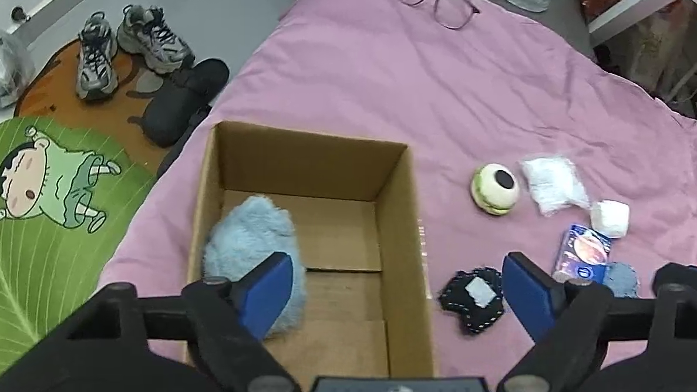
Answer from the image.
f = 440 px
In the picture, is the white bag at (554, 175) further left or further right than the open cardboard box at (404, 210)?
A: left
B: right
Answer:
B
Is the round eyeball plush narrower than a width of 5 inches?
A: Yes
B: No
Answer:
A
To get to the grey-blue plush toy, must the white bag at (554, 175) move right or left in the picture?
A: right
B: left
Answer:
B
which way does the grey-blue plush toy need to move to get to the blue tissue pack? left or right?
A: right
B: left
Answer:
A
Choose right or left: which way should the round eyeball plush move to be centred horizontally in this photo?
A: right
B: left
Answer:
B
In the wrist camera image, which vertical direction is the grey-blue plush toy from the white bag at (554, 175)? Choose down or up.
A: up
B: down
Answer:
B
